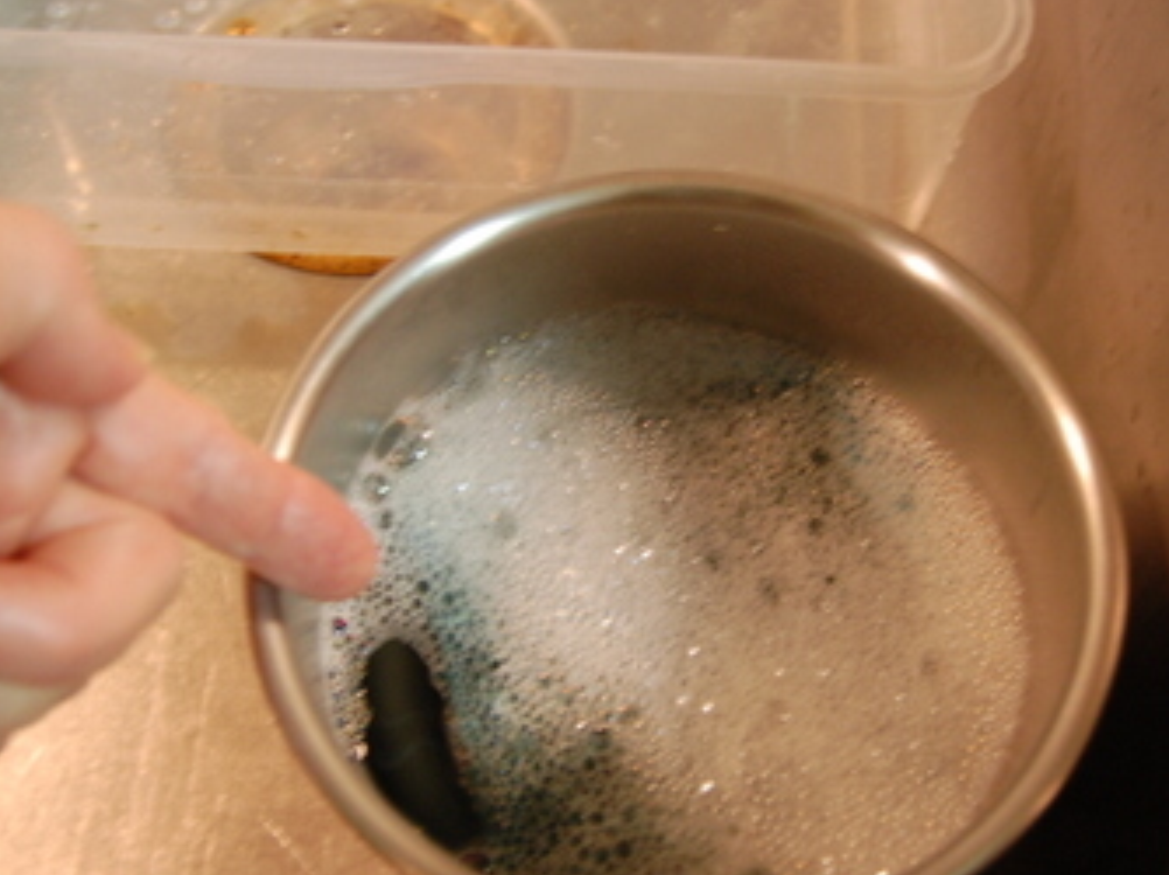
Question: For this image, is the stainless steel bowl at pixel (806, 309) less than 40 cm away from the camera? Answer yes or no.
Answer: Yes

Question: I want to know how far the spot at (411, 407) is from the camera. Answer in a sentence.
Answer: The estimated depth of the spot at (411, 407) from the camera is 26.8 cm.

Question: Give an estimate of the distance between the stainless steel bowl at pixel (806, 309) and the spot at (516, 698). Answer in a sentence.
Answer: The spot at (516, 698) lies at a distance from the stainless steel bowl at pixel (806, 309) of about 8.8 cm.

Question: need distance the spot at (411, 407) to the spot at (1128, 771)
Answer in a sentence.
Answer: The spot at (411, 407) and the spot at (1128, 771) sit about 14.0 cm from each other.

Question: For this image, determine the depth of the spot at (873, 820). Answer in a sentence.
Answer: In this image, the depth of the spot at (873, 820) is roughly 24.1 cm.

Question: I'm checking: the spot at (1128, 771) further than 50 cm from the camera? Answer yes or no.
Answer: No

